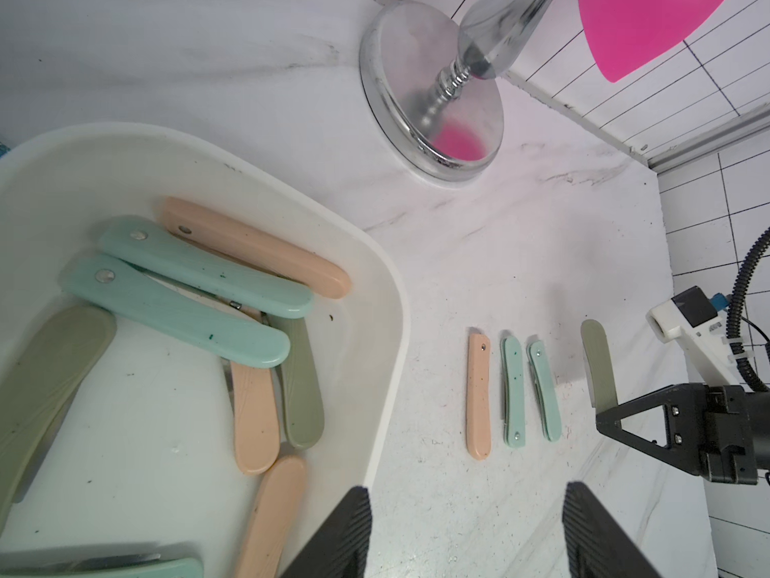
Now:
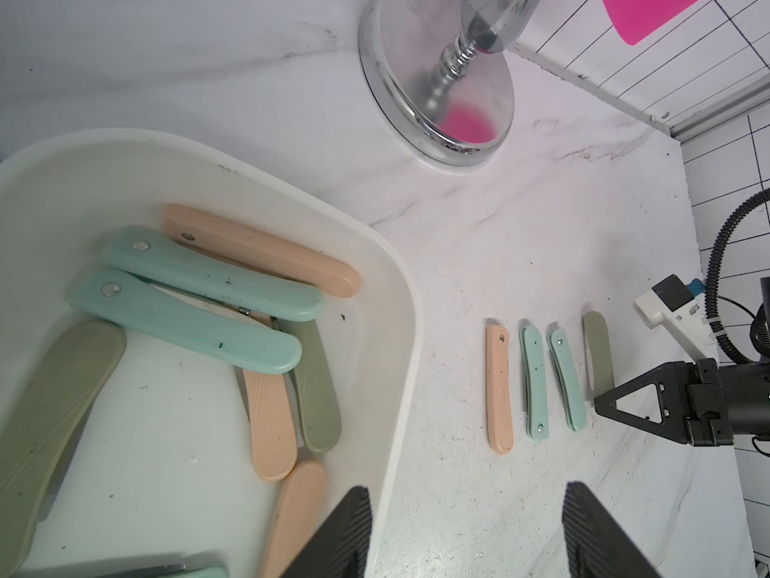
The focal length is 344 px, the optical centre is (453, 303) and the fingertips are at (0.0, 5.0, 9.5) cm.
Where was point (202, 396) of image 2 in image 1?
[187, 386]
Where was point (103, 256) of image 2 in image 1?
[100, 244]
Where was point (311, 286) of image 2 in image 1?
[302, 285]
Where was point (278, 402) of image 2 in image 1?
[263, 396]
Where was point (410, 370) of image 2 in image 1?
[396, 369]
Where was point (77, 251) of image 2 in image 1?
[74, 237]
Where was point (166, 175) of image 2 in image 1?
[170, 169]
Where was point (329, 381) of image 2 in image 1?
[315, 378]
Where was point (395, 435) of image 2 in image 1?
[378, 431]
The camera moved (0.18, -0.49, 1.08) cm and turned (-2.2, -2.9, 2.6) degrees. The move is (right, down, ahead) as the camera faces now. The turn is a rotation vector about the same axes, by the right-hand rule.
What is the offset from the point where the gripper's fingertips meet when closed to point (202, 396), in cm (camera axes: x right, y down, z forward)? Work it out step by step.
In image 1: (187, 386)
Lens distortion: small
Without the rotation = (187, 386) rotated by (2.2, 2.9, -2.6) degrees = (219, 380)
Shift in x = 219 - 202 = 17 px
Pixels from centre = 219 - 453 = -234 px
Depth = (focal length × move right - pixels from centre × move ahead) / shift = (344 × 0.18 - (-234) × 1.08) / 17 = (61.92 - (-252.72)) / 17 = 314.64 / 17 = 18.5 cm
Right of the camera ≈ -13.6 cm
Down from the camera ≈ 4.7 cm
Offset = (right, down, depth) - fingertips = (-13.6, 4.7, 18.5) - (0.0, 5.0, 9.5) = (-13.6, -0.3, 9.0) cm
Between the fingers? no
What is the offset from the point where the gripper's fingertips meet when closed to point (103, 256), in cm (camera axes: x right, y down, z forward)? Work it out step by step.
In image 1: (100, 244)
Lens distortion: small
Without the rotation = (100, 244) rotated by (2.2, 2.9, -2.6) degrees = (130, 249)
Shift in x = 130 - 103 = 27 px
Pixels from centre = 130 - 453 = -323 px
Depth = (focal length × move right - pixels from centre × move ahead) / shift = (344 × 0.18 - (-323) × 1.08) / 27 = (61.92 - (-348.84)) / 27 = 410.76 / 27 = 15.2 cm
Right of the camera ≈ -15.6 cm
Down from the camera ≈ -1.9 cm
Offset = (right, down, depth) - fingertips = (-15.6, -1.9, 15.2) - (0.0, 5.0, 9.5) = (-15.6, -6.9, 5.7) cm
Between the fingers? no
